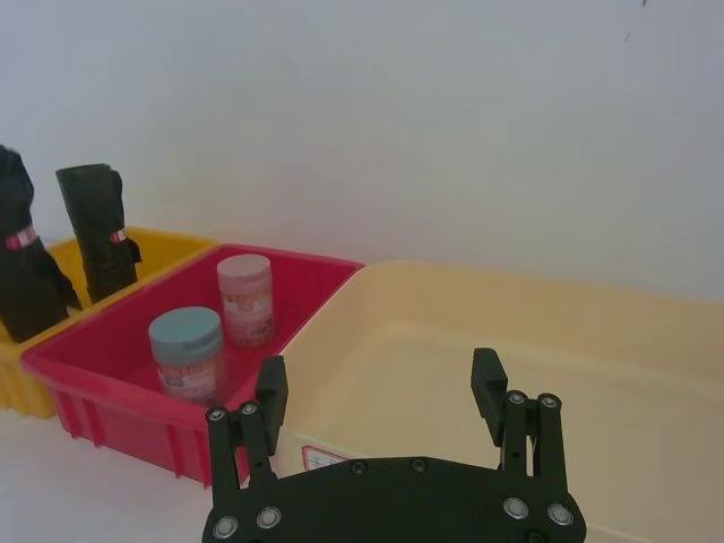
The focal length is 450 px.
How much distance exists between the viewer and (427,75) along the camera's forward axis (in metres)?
0.42

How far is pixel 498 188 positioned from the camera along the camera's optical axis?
43.9cm

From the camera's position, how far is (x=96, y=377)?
281mm

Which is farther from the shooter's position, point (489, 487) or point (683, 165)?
point (683, 165)

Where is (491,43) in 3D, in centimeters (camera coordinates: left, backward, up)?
(-11.1, -38.4, 19.9)

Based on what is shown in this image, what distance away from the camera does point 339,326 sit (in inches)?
14.90

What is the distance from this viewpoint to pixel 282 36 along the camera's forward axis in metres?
0.45

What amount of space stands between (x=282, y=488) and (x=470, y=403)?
0.928 ft

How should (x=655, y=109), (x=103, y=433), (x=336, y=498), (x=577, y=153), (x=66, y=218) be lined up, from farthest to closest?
(x=66, y=218) → (x=577, y=153) → (x=655, y=109) → (x=103, y=433) → (x=336, y=498)

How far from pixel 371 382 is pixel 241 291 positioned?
0.14 m

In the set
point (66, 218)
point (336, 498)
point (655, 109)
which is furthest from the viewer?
point (66, 218)

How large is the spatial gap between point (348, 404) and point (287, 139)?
11.58 inches

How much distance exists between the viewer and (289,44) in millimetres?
451

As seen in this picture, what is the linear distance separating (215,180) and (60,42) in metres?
0.26

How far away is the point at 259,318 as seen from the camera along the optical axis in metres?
0.41

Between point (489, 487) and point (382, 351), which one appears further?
point (382, 351)

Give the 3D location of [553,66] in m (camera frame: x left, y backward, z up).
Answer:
(-0.161, -0.374, 0.174)

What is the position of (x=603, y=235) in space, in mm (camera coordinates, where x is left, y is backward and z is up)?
(-229, -422, 34)

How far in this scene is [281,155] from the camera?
50.1 centimetres

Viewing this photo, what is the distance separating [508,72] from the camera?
1.280 feet

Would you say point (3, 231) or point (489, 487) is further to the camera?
point (3, 231)

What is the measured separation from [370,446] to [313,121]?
0.33 metres

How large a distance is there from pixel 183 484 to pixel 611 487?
28.3cm
